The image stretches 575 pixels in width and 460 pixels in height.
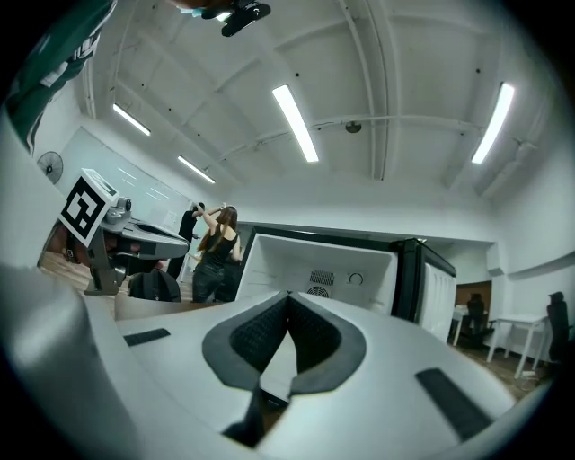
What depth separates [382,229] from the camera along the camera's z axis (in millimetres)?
2252

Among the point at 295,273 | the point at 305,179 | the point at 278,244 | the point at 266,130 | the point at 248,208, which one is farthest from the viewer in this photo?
the point at 248,208

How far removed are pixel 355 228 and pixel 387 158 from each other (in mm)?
1455

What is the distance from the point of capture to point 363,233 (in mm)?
2463

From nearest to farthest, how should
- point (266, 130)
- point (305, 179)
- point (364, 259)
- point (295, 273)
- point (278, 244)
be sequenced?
point (364, 259) < point (278, 244) < point (295, 273) < point (266, 130) < point (305, 179)

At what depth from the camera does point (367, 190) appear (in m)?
2.578

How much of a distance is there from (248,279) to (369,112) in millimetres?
2602

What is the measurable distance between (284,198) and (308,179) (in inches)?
30.89

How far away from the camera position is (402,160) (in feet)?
6.412

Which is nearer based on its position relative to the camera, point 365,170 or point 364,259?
point 364,259

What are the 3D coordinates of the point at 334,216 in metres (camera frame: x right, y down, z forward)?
(0.947, -0.271, 2.747)

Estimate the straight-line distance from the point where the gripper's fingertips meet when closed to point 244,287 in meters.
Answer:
0.307

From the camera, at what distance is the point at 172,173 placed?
10.567ft

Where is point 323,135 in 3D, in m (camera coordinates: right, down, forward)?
(0.639, -1.738, 2.181)

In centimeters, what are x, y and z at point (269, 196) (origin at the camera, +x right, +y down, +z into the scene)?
(-54.2, -91.7, 371.6)

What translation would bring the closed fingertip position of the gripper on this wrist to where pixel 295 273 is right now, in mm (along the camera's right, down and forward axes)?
(30, 123, 414)

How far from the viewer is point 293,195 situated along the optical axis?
11.014 feet

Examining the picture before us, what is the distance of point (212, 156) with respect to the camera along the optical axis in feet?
10.744

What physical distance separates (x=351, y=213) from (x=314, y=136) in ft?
5.531

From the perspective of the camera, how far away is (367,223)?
7.923 ft

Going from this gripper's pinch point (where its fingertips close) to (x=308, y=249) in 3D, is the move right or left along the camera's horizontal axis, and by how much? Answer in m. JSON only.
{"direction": "right", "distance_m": 0.061}

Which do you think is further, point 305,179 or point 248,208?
point 248,208

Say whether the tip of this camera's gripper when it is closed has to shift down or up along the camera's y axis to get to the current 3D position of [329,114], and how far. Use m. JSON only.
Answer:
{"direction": "up", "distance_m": 1.913}

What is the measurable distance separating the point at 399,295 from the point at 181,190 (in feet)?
16.695

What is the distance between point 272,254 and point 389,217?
266.1 centimetres

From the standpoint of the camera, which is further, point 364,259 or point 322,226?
point 322,226

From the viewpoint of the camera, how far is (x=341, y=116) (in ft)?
5.657
